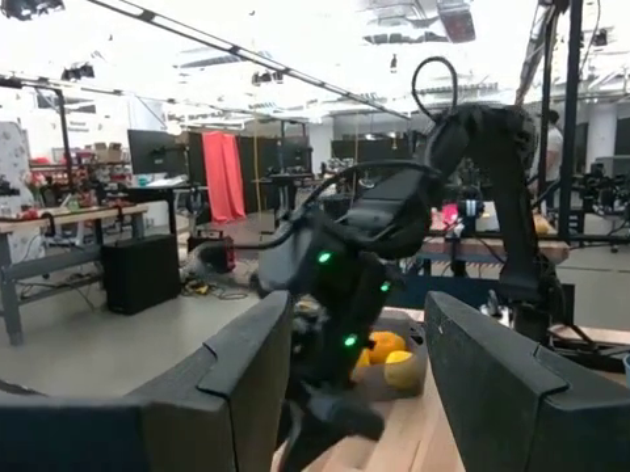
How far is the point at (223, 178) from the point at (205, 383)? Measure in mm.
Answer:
5517
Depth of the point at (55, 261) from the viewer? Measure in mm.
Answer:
3388
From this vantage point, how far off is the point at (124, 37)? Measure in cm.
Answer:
499.8
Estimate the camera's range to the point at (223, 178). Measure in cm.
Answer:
540.9
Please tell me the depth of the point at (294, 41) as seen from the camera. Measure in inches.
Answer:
203.4
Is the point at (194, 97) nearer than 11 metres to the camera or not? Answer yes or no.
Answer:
Yes
